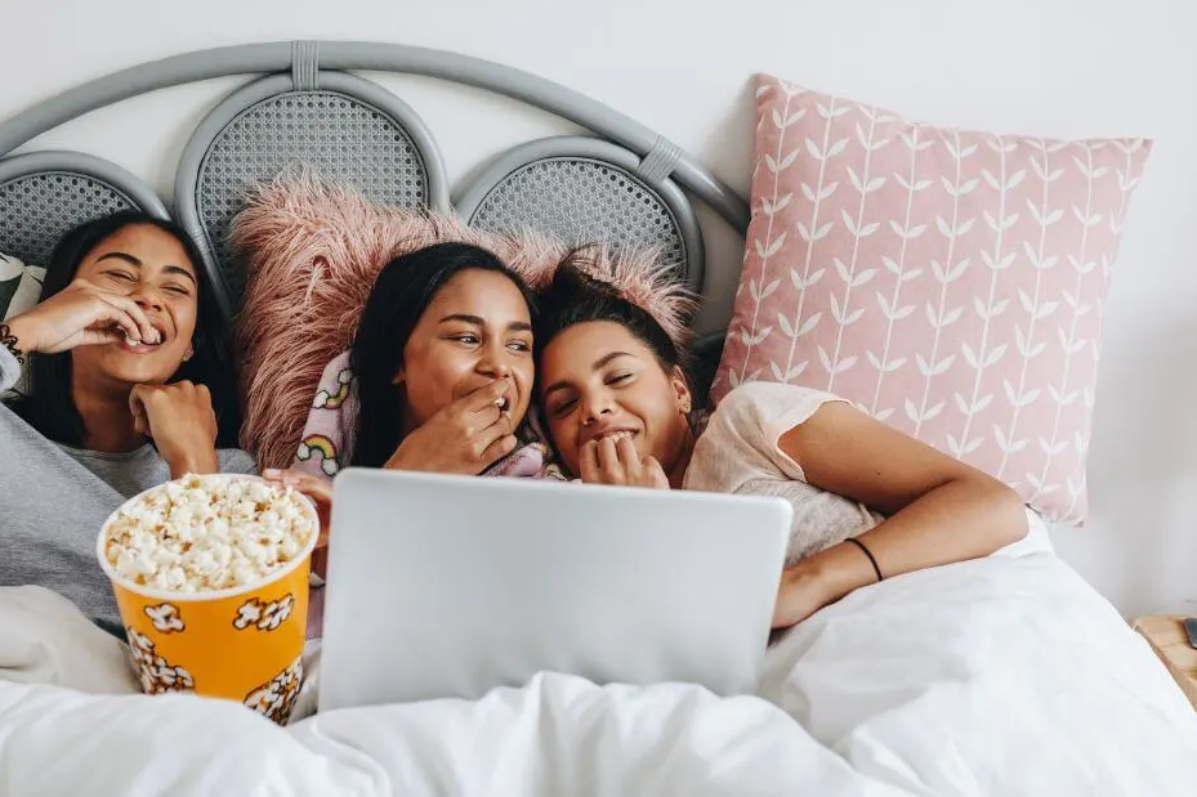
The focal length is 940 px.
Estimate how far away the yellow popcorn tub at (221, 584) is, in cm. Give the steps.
Opposite edges: (210, 473), (211, 697)
True size ≈ 21.4 cm
Size in the image = √((211 - 210)² + (697 - 473)²) = 224 px
Depth = focal length × true size / size in the image = 940 × 21.4 / 224 = 89.8 cm
